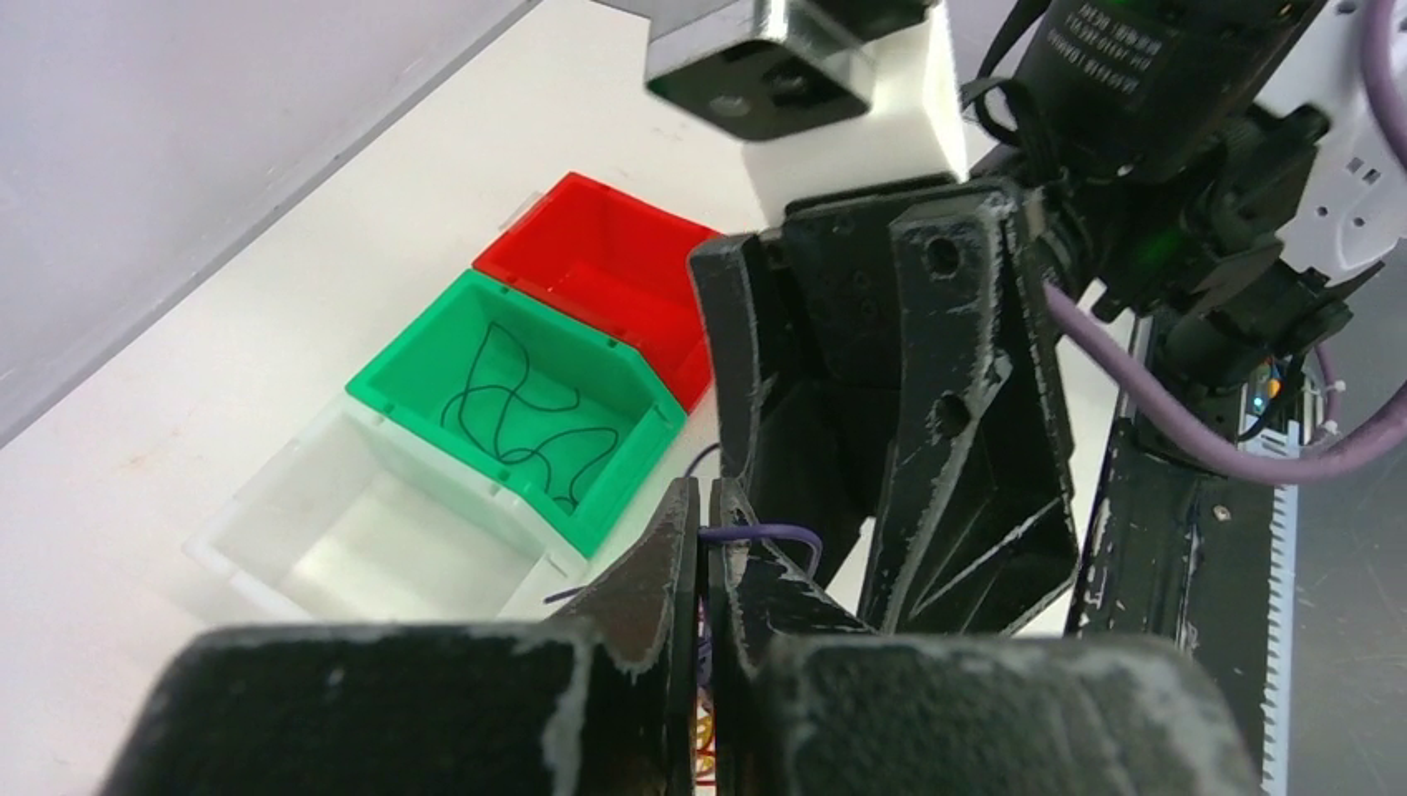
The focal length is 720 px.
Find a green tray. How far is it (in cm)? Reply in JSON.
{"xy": [500, 380], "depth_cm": 53.9}
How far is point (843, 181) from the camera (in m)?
0.17
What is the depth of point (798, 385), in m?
0.20
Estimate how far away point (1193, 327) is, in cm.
53.7
